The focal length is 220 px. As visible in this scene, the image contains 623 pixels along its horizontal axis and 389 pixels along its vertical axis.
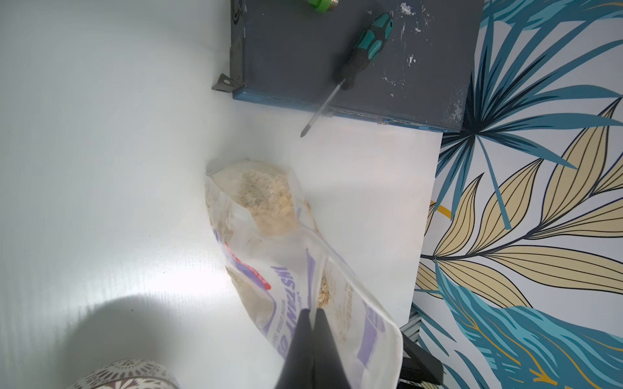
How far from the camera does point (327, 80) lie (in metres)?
0.251

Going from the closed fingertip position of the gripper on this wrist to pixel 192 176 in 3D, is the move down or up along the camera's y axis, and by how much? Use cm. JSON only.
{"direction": "up", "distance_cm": 6.8}

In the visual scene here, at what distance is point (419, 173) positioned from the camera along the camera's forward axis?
47.2 cm

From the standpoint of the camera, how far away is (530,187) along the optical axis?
0.411 m

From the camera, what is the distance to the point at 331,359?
66 mm

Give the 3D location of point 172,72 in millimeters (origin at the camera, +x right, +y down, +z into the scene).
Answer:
(-131, -108, 207)

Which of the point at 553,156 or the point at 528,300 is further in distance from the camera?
the point at 528,300

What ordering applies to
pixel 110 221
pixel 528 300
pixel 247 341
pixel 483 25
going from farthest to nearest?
1. pixel 483 25
2. pixel 528 300
3. pixel 247 341
4. pixel 110 221

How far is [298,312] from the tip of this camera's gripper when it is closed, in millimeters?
6

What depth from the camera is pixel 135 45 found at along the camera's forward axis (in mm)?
190

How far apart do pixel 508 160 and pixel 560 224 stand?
0.435ft

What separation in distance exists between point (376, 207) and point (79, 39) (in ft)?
1.357

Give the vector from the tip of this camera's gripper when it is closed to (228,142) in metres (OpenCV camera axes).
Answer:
(-0.093, -0.105, 0.151)

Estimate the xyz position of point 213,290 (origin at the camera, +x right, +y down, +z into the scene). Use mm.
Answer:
(-119, 112, 268)

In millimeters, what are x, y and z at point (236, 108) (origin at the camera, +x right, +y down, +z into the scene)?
(-83, -89, 244)

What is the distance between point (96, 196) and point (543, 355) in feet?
2.331

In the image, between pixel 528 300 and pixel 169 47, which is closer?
pixel 169 47

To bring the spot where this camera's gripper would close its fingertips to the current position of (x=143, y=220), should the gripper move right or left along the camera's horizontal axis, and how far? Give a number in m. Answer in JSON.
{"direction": "left", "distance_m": 0.166}

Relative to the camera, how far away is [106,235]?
20.2 centimetres

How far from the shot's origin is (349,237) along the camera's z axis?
1.270 feet

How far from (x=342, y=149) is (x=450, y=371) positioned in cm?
60.3

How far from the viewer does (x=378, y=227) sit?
42.6 centimetres

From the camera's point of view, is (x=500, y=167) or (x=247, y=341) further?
(x=500, y=167)

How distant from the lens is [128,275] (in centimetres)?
21.7

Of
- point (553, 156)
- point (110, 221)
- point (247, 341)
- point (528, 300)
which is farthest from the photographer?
point (528, 300)

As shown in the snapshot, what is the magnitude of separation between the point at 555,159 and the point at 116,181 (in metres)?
0.637

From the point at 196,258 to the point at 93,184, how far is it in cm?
11.4
